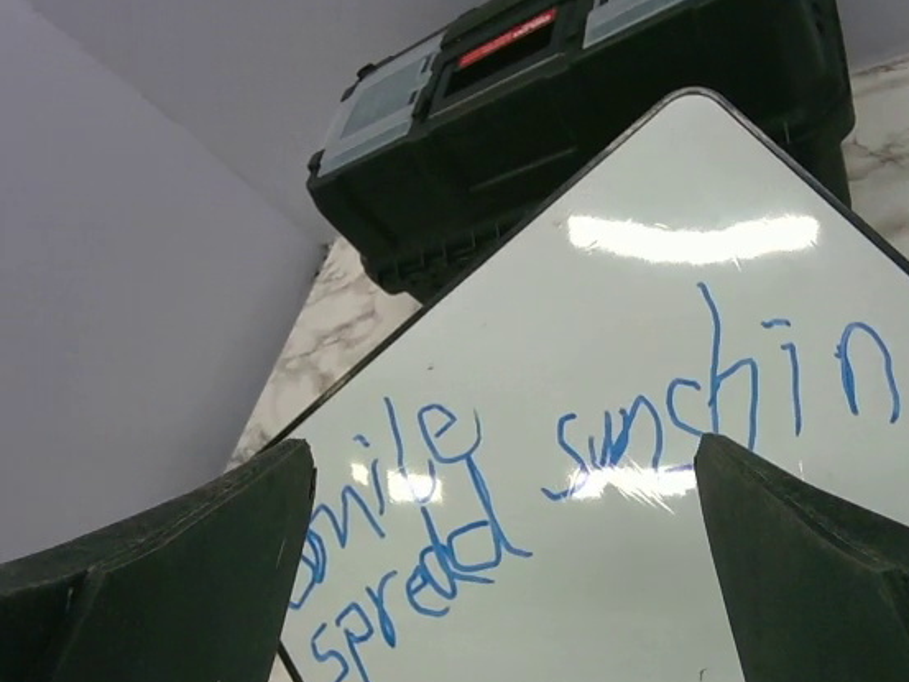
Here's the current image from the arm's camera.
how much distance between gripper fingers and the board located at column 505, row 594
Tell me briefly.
Measured from the fingertips, the board is 23.5 centimetres away.
